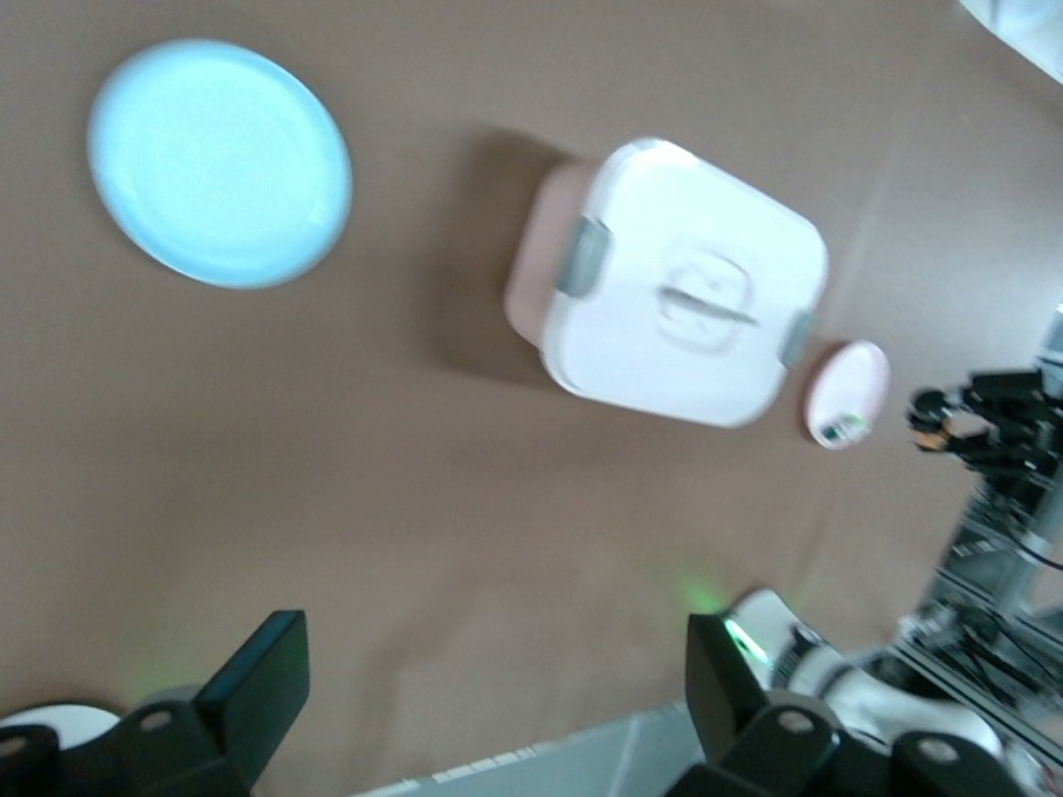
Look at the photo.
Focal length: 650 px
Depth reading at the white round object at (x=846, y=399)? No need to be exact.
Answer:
43 inches.
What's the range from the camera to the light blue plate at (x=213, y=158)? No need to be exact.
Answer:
21 inches.
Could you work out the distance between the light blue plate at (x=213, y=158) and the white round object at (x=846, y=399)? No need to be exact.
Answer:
39 inches.
